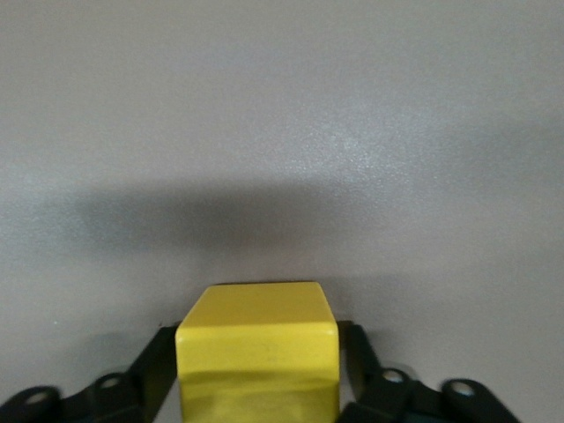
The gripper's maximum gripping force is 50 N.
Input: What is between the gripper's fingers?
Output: A yellow block
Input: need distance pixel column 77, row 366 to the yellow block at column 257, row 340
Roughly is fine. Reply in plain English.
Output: I get 10 cm.
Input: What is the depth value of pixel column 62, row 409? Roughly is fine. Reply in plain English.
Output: The depth is 10 cm.
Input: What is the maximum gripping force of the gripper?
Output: The gripper's maximum gripping force is 50 N.
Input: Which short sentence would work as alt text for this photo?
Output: A black gripper has a yellow block between its fingers against a plain grey surface.
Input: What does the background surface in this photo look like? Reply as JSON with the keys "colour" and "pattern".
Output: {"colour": "grey", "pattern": "plain"}
